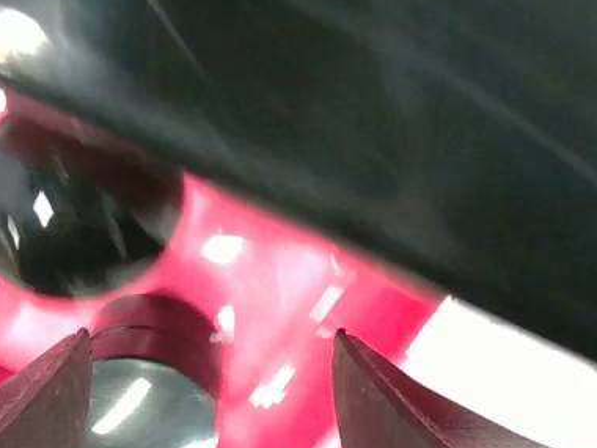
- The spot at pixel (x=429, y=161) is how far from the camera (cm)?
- 6.1cm
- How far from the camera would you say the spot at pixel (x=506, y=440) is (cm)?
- 8.7cm
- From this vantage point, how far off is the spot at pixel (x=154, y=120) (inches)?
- 2.2in
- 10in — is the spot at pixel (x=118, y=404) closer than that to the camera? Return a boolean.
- true
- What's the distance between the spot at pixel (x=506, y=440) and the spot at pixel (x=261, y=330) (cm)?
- 11.0cm
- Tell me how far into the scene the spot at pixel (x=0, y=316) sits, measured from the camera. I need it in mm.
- 184mm
